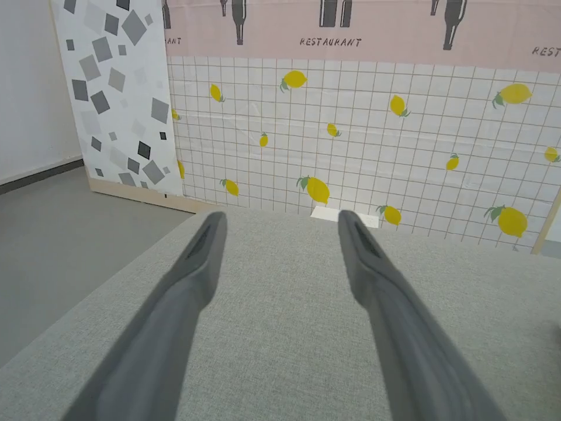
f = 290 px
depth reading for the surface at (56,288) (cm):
86.7
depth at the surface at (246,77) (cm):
94.1
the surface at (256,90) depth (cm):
94.9
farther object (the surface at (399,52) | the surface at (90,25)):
surface at (90,25)
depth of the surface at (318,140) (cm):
96.1
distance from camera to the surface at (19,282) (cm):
88.3
